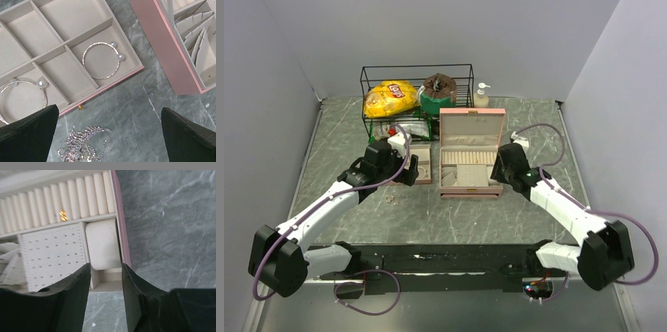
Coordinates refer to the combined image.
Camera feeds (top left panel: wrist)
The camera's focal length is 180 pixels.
<question>Compute the distance along the gripper's forward axis from the finger tips to the beige compartment tray at pixel 69,10. (in cm)</question>
<answer>19.5</answer>
<question>So is the beige compartment tray at pixel 69,10 left of the fingers, or right of them?</question>
<answer>left</answer>
